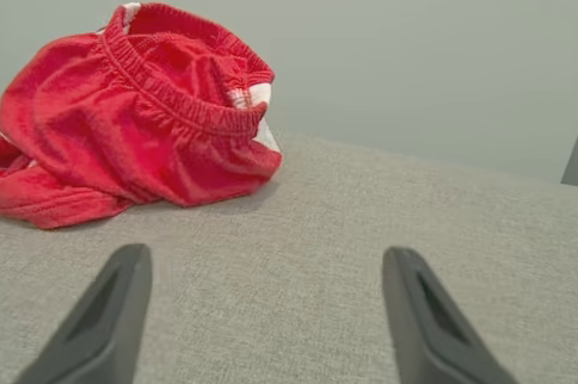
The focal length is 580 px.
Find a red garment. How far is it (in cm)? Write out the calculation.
Position in the image: (134, 105)
Edge pixels: (89, 33), (118, 212)
Apparent size = sqrt((118 - 89)**2 + (212 - 33)**2) = 181 px
Physical size ~ 12.6 cm
Depth = focal length * physical size / apparent size = 580 * 12.6 / 181 = 40.4 cm
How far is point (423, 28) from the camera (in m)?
0.72
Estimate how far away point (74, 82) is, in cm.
38.1
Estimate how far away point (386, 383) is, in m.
0.26
